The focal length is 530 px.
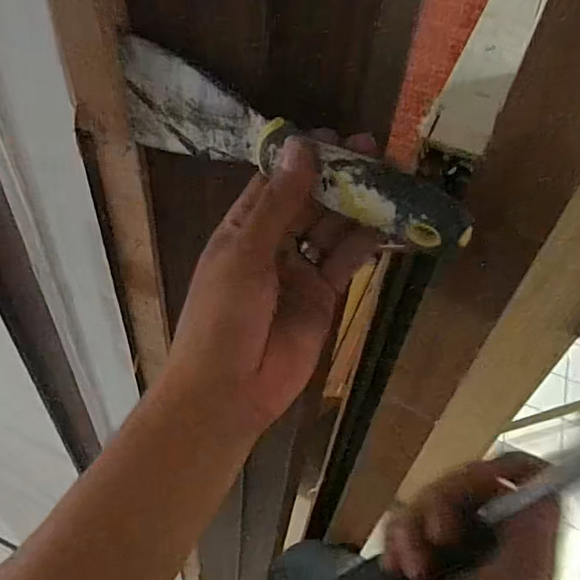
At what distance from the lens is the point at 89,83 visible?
0.271 meters

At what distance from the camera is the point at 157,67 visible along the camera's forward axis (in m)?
0.262

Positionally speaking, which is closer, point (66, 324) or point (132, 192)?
point (132, 192)

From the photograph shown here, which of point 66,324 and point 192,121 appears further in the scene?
point 66,324

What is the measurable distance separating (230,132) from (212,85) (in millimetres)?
24

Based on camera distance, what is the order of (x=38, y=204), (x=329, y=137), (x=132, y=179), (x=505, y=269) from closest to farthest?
(x=329, y=137) → (x=505, y=269) → (x=132, y=179) → (x=38, y=204)

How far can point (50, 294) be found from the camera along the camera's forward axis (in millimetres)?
520

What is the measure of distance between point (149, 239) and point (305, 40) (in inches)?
6.77

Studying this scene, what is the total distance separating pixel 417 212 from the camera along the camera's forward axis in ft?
0.760

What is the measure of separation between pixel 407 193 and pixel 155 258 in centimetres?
20.2

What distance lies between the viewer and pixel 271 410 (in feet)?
0.843

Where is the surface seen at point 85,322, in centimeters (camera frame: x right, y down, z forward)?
(-20.6, 3.2, 53.7)

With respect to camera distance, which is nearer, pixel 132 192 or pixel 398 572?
pixel 398 572

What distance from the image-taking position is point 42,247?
0.470m

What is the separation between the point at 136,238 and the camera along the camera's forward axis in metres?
0.360

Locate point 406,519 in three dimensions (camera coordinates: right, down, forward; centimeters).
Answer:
(6.2, 12.3, 28.6)

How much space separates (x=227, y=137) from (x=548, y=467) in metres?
0.227

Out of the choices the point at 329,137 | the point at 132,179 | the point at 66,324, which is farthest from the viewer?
the point at 66,324

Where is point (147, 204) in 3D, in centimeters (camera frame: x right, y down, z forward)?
(-9.1, -5.4, 33.8)

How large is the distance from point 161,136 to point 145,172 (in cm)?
3.9

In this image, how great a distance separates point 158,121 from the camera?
28.2cm

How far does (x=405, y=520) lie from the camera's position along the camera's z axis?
0.286 metres
